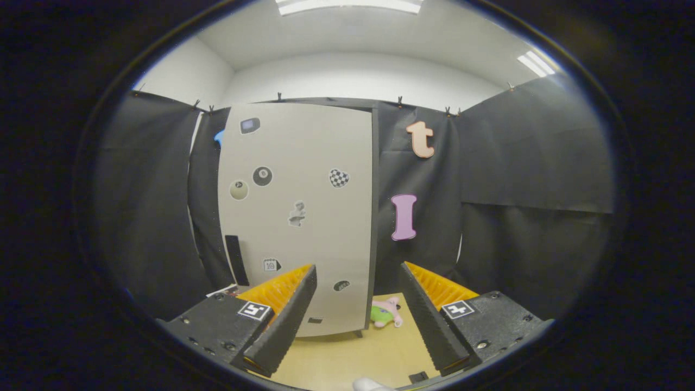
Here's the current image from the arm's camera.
- By how much does the camera's distance to the spot at pixel (434, 245) exceed its distance to the plush toy located at (386, 314), in cm? Format: JSON
- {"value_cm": 43.7}
- By how much does the camera's distance to the spot at pixel (428, 250) exceed its distance to the spot at pixel (488, 257), in cm? Format: JSON
- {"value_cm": 27.3}
- What's the range from the camera to the spot at pixel (223, 109), in cm? Format: JSON
- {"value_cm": 84.9}
- How far off is the spot at pixel (478, 127) from whoever took this picture, in cm? Format: JSON
- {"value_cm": 81.0}
